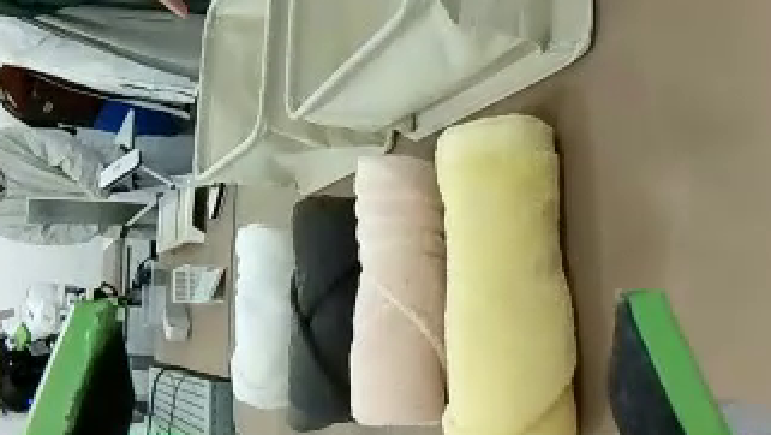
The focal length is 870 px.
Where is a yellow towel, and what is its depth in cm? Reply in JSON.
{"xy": [512, 347], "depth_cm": 49.1}
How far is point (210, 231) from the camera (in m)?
2.347
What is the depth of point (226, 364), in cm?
203.0
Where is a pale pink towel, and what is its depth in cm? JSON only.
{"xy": [399, 227], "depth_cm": 66.6}
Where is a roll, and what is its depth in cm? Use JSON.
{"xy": [267, 258], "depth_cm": 95.1}
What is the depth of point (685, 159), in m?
0.457
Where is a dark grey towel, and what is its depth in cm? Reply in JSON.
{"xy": [325, 279], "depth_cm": 77.1}
